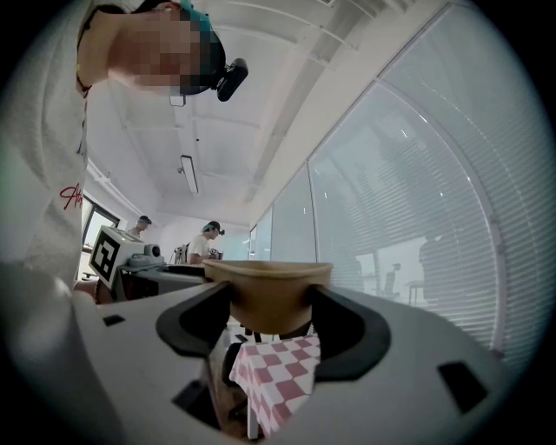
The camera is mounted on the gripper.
further back: the spot at [256, 229] or the spot at [287, 142]: spot at [256, 229]
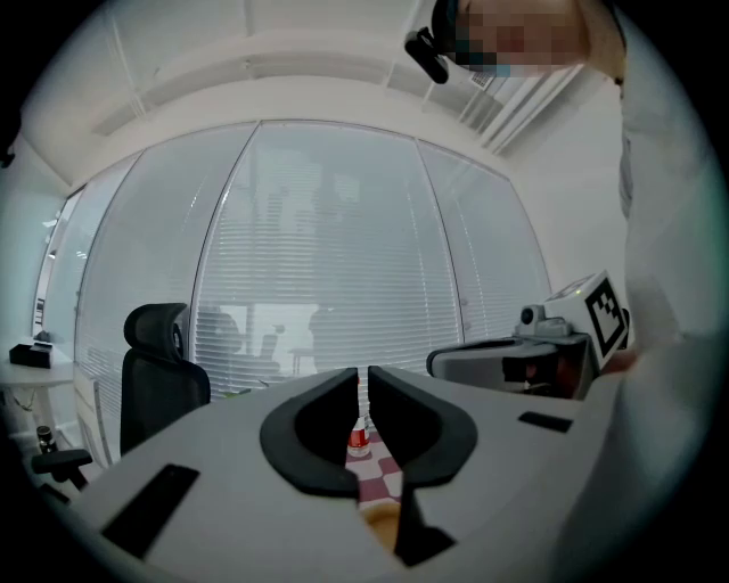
further back: the spot at [265, 191] or the bottle at [361, 438]: spot at [265, 191]
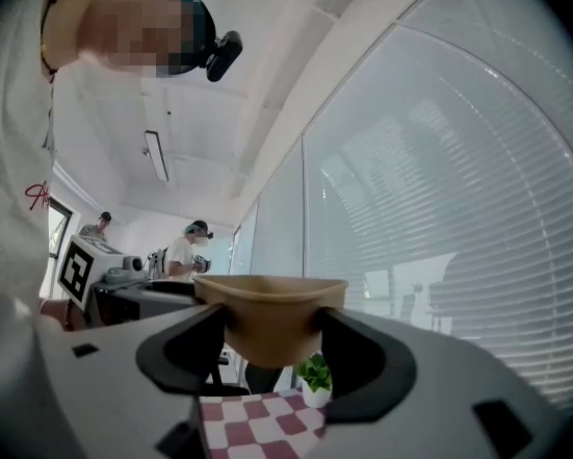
further back: the spot at [297, 357] or the spot at [277, 124]: spot at [277, 124]
